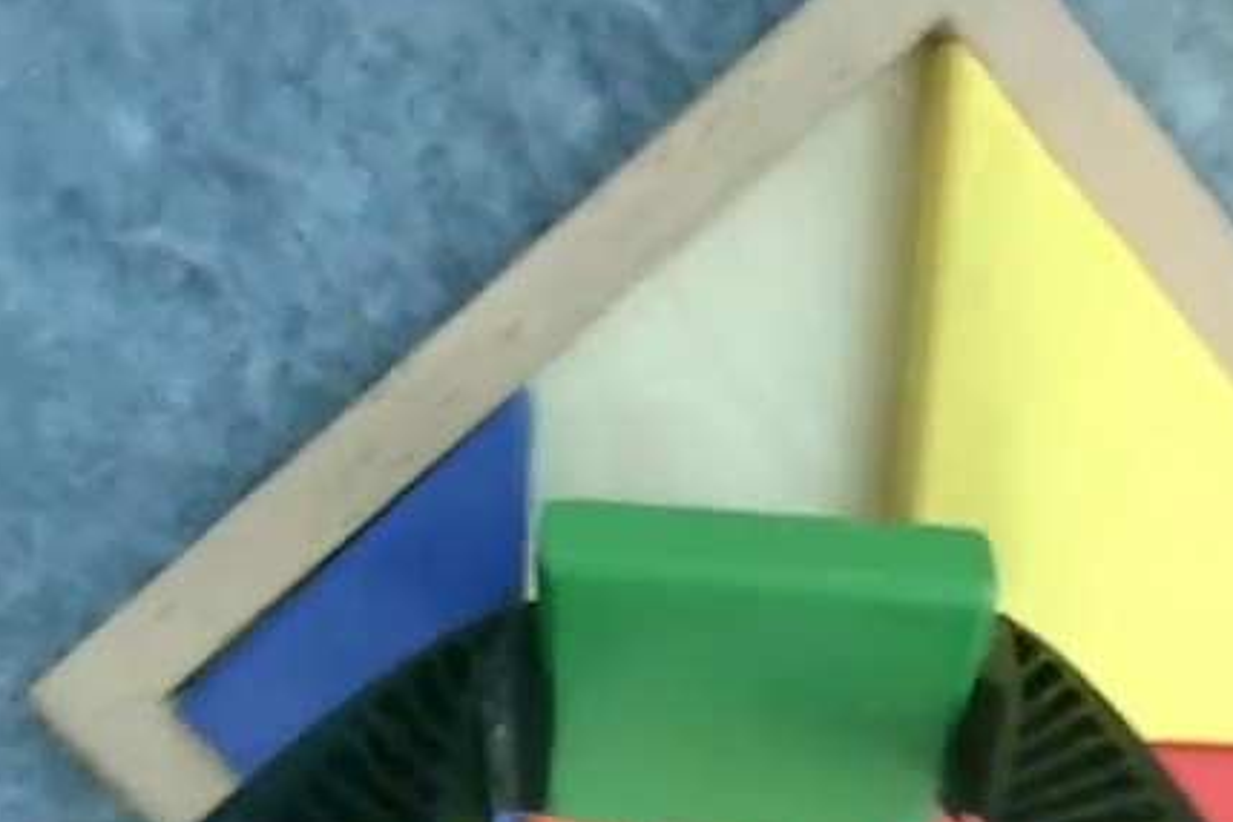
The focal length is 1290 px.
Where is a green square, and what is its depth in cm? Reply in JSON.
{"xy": [765, 673], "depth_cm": 10.8}
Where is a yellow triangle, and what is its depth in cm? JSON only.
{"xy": [1159, 530], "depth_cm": 13.2}
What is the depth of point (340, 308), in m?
0.131
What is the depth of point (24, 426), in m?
0.131
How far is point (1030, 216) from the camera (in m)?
0.126
